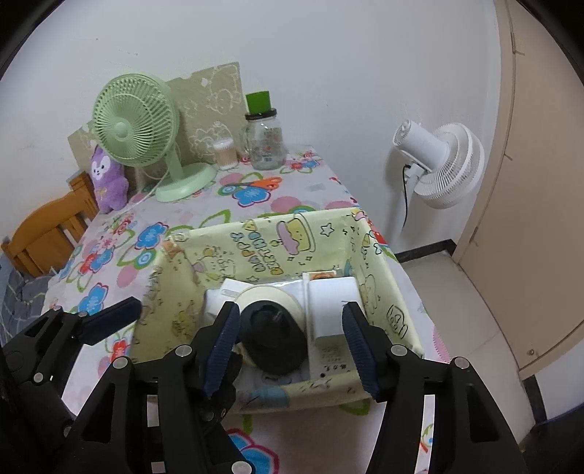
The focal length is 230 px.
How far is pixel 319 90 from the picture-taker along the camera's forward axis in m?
0.503

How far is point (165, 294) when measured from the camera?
0.583ft

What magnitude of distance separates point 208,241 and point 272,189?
0.849 feet

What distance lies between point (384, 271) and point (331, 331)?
0.200 ft

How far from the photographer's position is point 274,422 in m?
0.160

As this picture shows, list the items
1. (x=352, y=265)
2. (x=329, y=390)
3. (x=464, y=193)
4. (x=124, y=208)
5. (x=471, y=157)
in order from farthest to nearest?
(x=124, y=208) > (x=464, y=193) > (x=471, y=157) > (x=352, y=265) > (x=329, y=390)

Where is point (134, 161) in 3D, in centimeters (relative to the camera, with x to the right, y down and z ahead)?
(-33.1, -18.8, 36.9)

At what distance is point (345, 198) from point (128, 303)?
1.187ft

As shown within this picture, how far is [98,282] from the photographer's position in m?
0.306

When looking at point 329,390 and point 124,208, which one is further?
point 124,208

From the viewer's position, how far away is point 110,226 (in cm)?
44.0

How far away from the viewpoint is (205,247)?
0.701 feet

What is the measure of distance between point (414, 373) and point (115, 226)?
2.025 feet

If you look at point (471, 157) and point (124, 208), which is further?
point (124, 208)

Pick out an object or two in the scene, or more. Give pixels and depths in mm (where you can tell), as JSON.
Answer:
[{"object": "wooden chair", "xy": [47, 233]}, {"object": "yellow cartoon-print box", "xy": [255, 247], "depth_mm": 218}, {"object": "white fan", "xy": [438, 164], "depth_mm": 501}, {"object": "cream disc", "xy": [270, 296], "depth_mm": 216}]

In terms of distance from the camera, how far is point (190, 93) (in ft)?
1.455

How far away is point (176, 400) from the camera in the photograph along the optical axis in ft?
0.164

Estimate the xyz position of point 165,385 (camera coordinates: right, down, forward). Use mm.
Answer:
(-40, 44, 55)
